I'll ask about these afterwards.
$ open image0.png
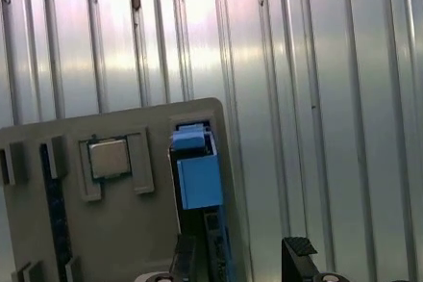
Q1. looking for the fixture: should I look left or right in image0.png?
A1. left

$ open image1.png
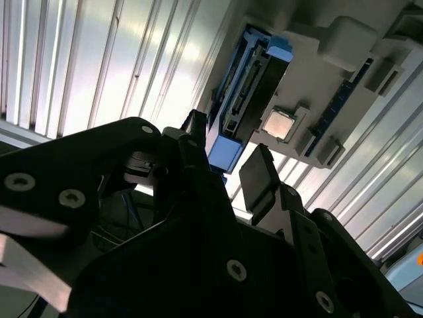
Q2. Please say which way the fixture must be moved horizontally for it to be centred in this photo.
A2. left

